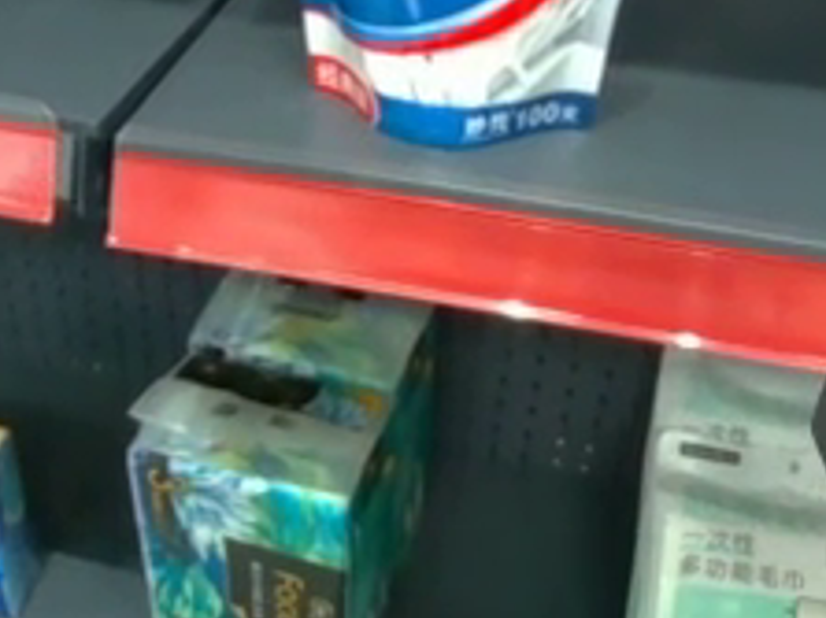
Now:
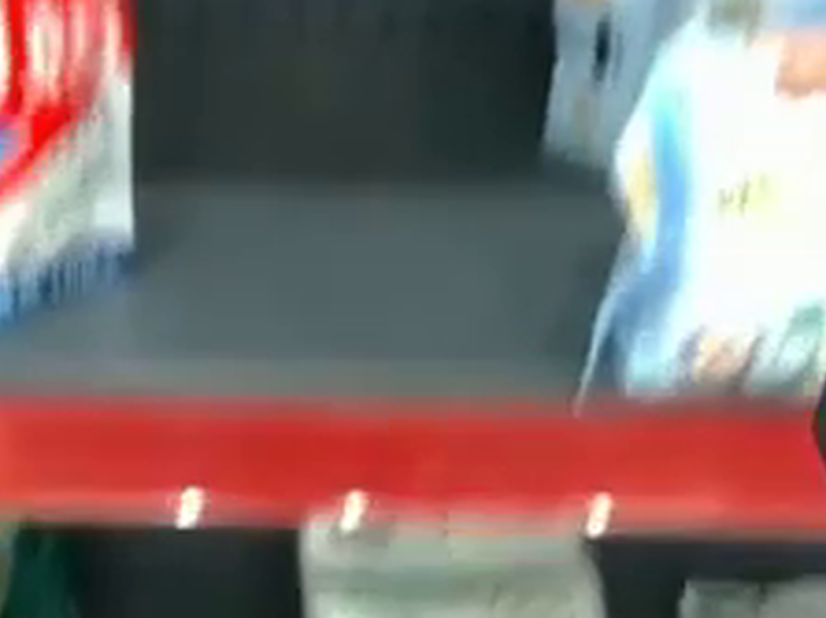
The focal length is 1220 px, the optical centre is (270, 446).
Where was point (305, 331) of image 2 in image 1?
[742, 192]
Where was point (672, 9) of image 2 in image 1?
out of view
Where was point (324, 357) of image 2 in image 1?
[758, 214]
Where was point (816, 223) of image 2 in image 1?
out of view
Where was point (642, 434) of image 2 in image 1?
out of view
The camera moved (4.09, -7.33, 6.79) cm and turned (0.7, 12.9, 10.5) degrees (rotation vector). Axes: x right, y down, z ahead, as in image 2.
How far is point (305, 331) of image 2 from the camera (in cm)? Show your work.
In image 1: (742, 192)
Lens distortion: small
Without the rotation = (742, 192) rotated by (-0.7, -12.9, -10.5) degrees = (399, 168)
Disparity in y = 168 - 331 = -163 px
Pixels from centre = 168 - 446 = -278 px
Depth = (focal length × move down - pixels from centre × move ahead) / disparity = (1220 × (-7.33) - (-278) × 6.79) / (-163) = (-8942.6 - (-1887.62)) / (-163) = -7054.98 / (-163) = 43.3 cm
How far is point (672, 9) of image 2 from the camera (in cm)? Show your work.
In image 1: out of view, so can't triangulate
Depth by eye ≈ 45.4 cm
